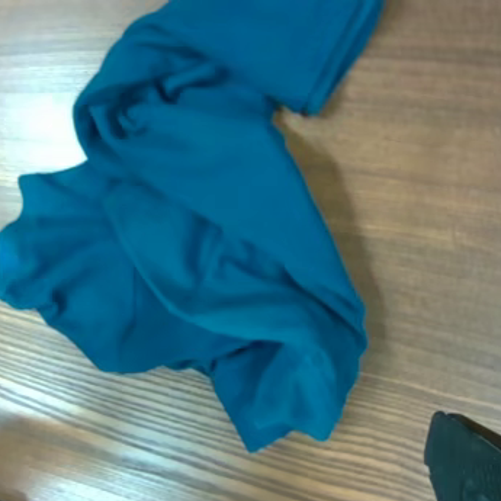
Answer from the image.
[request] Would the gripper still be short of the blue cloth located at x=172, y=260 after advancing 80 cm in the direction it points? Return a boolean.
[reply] False
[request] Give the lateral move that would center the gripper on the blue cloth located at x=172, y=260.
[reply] Left by 3.7 cm
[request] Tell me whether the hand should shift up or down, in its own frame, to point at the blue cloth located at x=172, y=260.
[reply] Down
